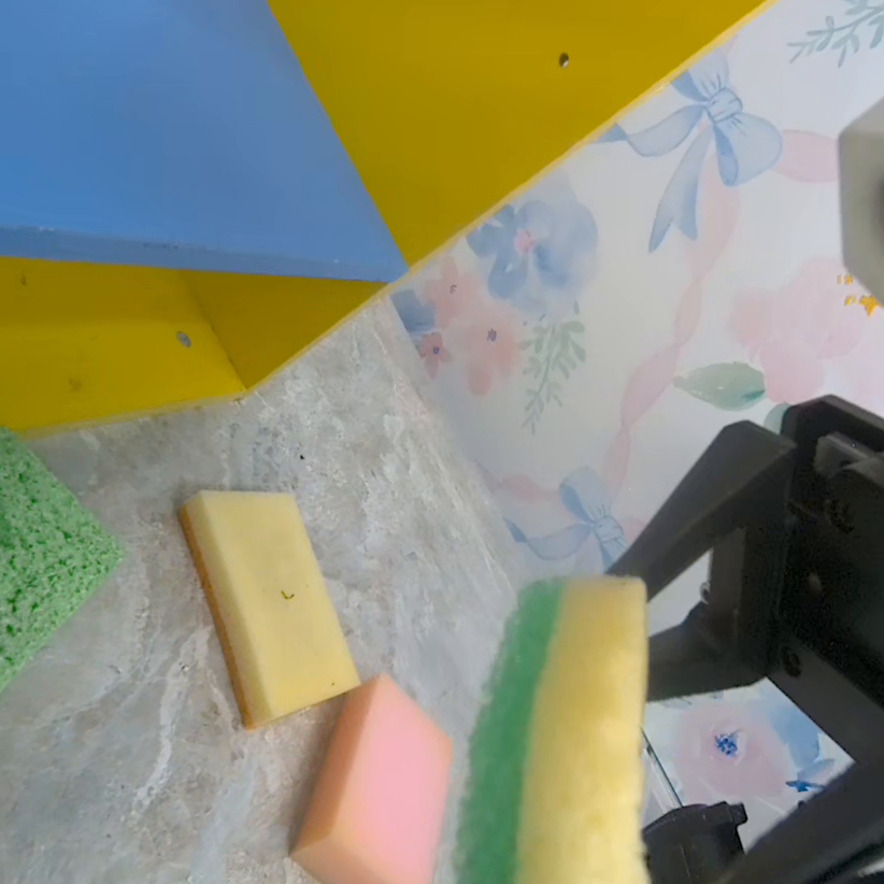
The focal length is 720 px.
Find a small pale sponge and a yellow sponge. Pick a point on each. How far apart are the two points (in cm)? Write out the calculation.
Small pale sponge: at (366, 847), depth ≈ 35.1 cm
Yellow sponge: at (252, 547), depth ≈ 38.9 cm
Offset in the image plane ≈ 15.0 cm
Depth offset = 38.9 − 35.1 = 3.8 cm
Straight-line distance = √(offset in the image plane² + depth offset²) = √(15.0² + 3.8²) = 15.5 cm
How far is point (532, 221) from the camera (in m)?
0.774
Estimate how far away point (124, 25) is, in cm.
27.3
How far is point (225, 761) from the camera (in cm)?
34.0
